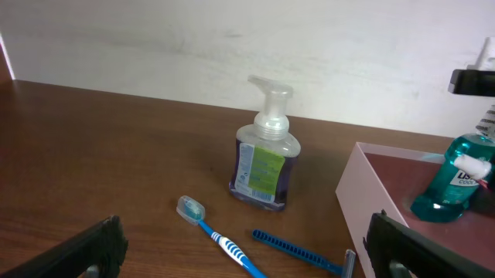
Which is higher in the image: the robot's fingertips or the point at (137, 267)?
the robot's fingertips
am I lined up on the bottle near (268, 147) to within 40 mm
nope
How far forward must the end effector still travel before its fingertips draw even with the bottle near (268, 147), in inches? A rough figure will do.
7 in
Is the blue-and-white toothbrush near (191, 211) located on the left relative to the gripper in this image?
yep
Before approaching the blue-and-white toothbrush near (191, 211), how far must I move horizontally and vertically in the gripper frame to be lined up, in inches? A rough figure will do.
left: 3 in; down: 5 in
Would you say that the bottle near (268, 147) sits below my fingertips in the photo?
nope
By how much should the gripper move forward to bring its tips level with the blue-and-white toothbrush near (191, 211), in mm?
159 mm
